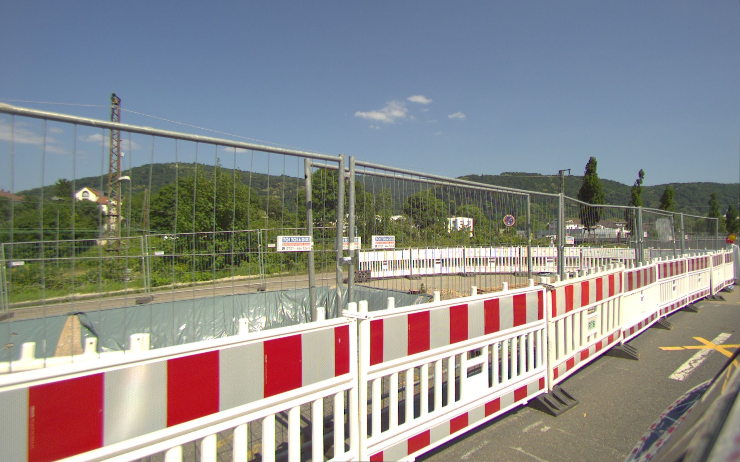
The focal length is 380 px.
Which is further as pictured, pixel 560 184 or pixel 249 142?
pixel 560 184

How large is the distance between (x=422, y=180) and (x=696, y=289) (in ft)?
27.3

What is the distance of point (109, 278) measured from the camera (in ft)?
54.7

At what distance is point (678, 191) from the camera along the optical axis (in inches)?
1249

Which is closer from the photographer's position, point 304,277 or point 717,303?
point 717,303

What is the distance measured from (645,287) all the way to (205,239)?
1650 cm

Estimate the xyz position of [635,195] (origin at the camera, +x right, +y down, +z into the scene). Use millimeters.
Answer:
(19650, -2157, 27772)

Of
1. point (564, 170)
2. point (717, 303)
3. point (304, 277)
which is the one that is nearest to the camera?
point (717, 303)

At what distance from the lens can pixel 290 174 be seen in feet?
7.41

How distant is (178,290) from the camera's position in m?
14.4

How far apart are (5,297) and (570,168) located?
50854 mm

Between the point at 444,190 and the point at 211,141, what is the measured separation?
197 cm

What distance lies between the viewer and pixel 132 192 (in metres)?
1.81

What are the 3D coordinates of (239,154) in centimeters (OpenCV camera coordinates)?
(-69, -38, 212)

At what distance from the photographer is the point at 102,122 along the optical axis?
5.61 ft

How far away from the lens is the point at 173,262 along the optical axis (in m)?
17.5

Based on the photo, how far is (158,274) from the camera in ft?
57.9

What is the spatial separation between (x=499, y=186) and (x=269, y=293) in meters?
9.59

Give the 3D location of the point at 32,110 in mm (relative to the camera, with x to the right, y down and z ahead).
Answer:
(-1358, -457, 1562)

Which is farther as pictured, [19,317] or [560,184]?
[560,184]

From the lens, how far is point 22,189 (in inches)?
60.4

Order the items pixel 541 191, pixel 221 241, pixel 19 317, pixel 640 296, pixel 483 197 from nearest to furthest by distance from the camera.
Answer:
pixel 483 197, pixel 541 191, pixel 640 296, pixel 19 317, pixel 221 241

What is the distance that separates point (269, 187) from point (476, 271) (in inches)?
552
